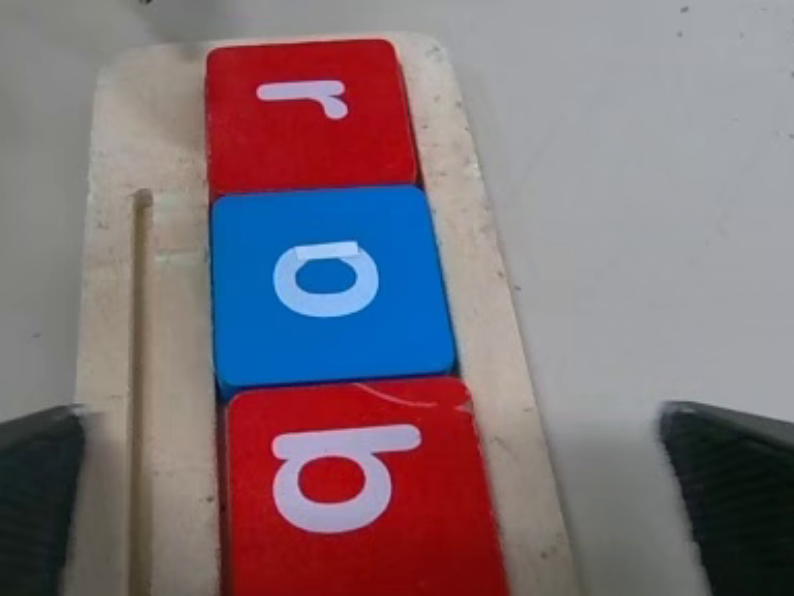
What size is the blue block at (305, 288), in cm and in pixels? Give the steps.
Physical size ~ 3.1 cm
Edge pixels: (214, 298), (438, 274)
Size in pixels = sqrt((438 - 214)**2 + (298 - 274)**2) = 225 px
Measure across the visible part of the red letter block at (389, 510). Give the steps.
Physical size ~ 3.0 cm
Edge pixels: (229, 523), (491, 503)
Size in pixels = sqrt((491 - 229)**2 + (523 - 503)**2) = 263 px
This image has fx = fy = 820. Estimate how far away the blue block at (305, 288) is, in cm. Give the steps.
Depth = focal length * physical size / size in pixels = 820 * 3.1 / 225 = 11.3 cm
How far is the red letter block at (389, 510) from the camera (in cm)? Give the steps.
Depth = focal length * physical size / size in pixels = 820 * 3.0 / 263 = 9.4 cm
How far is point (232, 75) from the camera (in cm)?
13.0
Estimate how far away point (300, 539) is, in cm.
9.2
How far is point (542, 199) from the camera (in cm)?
13.0
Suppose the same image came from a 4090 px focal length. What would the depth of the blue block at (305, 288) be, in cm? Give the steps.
Depth = focal length * physical size / size in pixels = 4090 * 3.1 / 225 = 56.4 cm
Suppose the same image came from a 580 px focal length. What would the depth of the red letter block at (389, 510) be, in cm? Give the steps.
Depth = focal length * physical size / size in pixels = 580 * 3.0 / 263 = 6.6 cm
